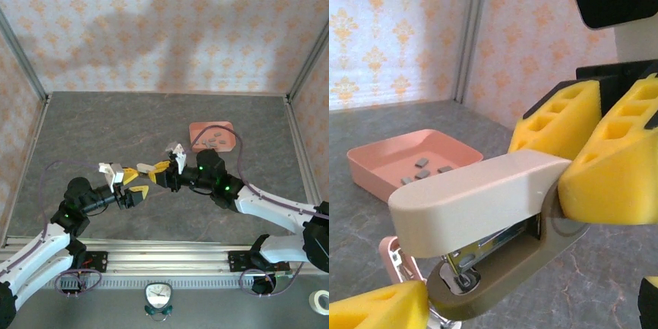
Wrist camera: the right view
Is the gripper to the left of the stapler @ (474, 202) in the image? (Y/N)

N

